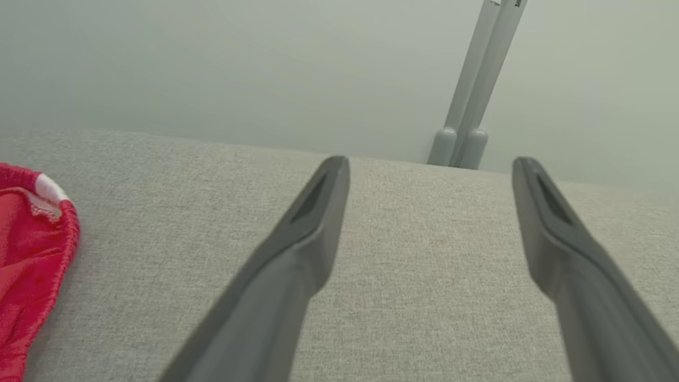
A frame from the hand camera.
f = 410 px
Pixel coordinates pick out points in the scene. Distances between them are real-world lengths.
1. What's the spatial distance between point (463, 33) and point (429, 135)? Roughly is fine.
Roughly 18 centimetres.
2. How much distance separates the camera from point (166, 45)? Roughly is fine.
Roughly 57 centimetres.
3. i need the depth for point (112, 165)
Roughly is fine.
Roughly 31 centimetres.
